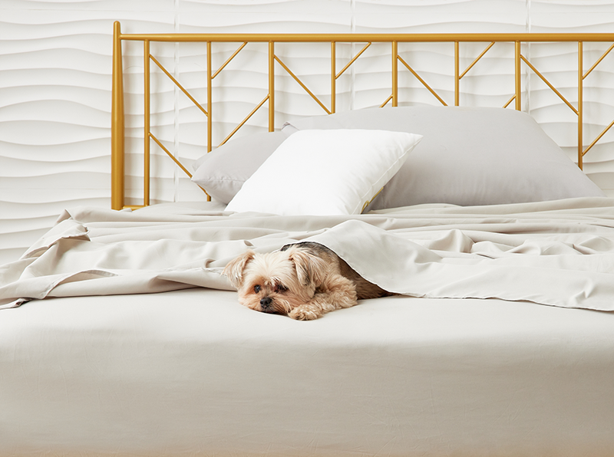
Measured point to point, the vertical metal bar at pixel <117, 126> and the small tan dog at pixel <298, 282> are 1.1 metres apart.
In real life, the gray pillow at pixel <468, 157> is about 0.7 metres long.
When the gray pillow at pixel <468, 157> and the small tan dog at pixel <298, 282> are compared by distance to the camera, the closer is the small tan dog.
